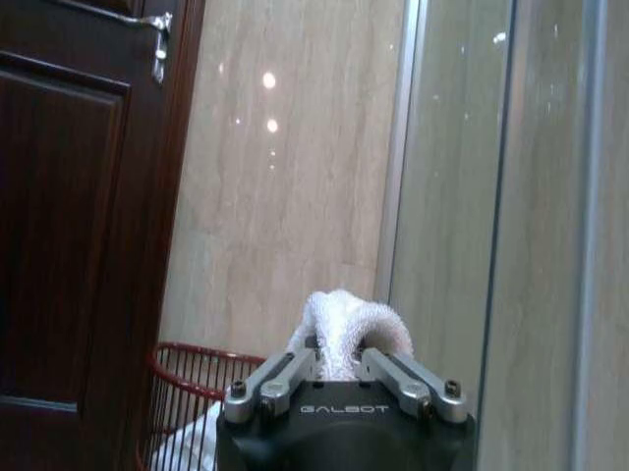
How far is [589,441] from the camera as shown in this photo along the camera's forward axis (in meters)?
0.321

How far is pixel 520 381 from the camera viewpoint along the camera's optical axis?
0.387m

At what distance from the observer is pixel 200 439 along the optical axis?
1.802 ft

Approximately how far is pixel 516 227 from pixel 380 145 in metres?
0.469

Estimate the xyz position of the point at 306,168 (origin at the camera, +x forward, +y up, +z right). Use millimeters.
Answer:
(812, 138, -32)

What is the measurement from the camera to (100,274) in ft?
2.708

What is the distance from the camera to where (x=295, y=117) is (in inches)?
32.07

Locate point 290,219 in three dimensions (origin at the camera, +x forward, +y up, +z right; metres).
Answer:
(0.799, 0.039, -0.071)

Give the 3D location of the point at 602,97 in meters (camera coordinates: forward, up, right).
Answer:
(0.356, 0.120, 0.318)

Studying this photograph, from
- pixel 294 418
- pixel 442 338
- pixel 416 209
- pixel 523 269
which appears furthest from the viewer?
pixel 416 209

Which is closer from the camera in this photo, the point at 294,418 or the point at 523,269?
the point at 294,418

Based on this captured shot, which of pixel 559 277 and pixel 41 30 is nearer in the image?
pixel 559 277

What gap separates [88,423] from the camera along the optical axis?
31.72 inches

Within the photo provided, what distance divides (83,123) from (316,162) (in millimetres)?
625

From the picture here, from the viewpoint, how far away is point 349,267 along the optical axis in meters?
0.813

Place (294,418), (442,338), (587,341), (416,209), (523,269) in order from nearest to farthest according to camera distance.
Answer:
(294,418)
(587,341)
(523,269)
(442,338)
(416,209)

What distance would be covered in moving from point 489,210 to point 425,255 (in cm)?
19.3

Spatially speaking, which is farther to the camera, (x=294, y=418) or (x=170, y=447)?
(x=170, y=447)

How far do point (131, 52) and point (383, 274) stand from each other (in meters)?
0.808

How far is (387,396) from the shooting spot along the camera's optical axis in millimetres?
136

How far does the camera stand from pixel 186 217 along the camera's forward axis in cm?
76.5

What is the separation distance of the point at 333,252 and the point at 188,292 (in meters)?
0.360

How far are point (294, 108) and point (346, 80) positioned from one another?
0.151 meters
